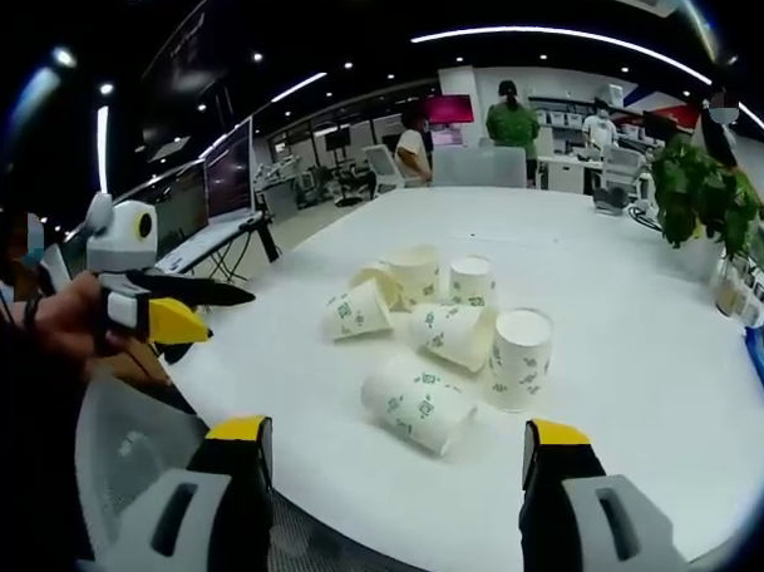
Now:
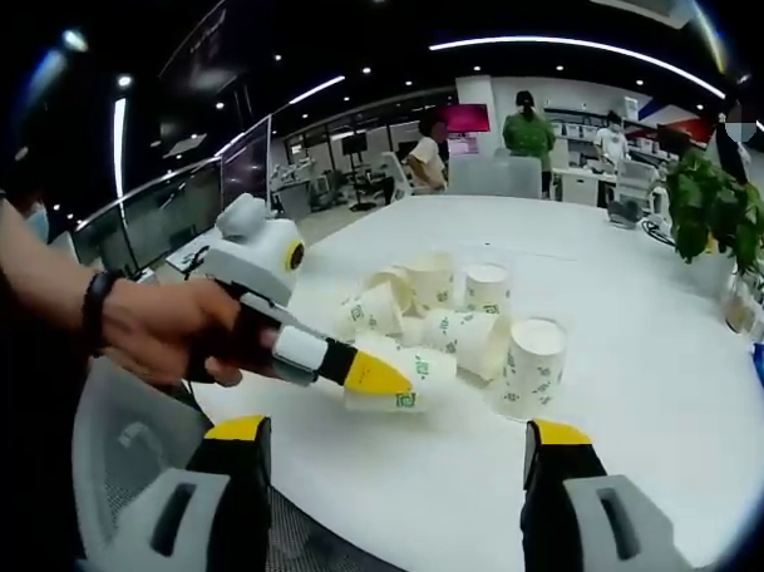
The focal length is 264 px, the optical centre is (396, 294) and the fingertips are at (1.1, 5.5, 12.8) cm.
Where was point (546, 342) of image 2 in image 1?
[531, 333]
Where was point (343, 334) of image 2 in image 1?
[331, 331]
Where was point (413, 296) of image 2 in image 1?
[399, 291]
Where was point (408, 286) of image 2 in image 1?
[394, 281]
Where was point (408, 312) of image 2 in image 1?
[395, 308]
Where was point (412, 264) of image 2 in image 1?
[396, 259]
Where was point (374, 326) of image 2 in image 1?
[361, 323]
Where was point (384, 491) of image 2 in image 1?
[381, 485]
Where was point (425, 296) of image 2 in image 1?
[412, 290]
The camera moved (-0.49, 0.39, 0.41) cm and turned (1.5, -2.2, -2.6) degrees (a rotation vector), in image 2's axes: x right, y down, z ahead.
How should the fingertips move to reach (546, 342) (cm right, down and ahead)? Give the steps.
In image 1: (531, 333)
Lens distortion: too large to triangulate
Estimated depth ~ 19.5 cm
Right of the camera ~ 12.7 cm
Down from the camera ~ 4.1 cm
Offset = (right, down, depth) - fingertips = (12.7, 4.1, 19.5) - (1.1, 5.5, 12.8) = (11.6, -1.4, 6.7) cm
Is that point where the fingertips would close? no
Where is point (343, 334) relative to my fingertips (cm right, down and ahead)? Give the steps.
In image 1: (331, 331)
Lens distortion: small
Without the rotation = (331, 331) rotated by (-1.5, 2.2, 2.6) degrees = (340, 335)
Parallax in x = 340 - 343 = -3 px, too small to triangulate
Estimated depth ~ 35.0 cm
Right of the camera ~ -7.2 cm
Down from the camera ~ 5.4 cm
Offset = (right, down, depth) - fingertips = (-7.2, 5.4, 35.0) - (1.1, 5.5, 12.8) = (-8.3, -0.1, 22.2) cm
Is that point where the fingertips would close? no
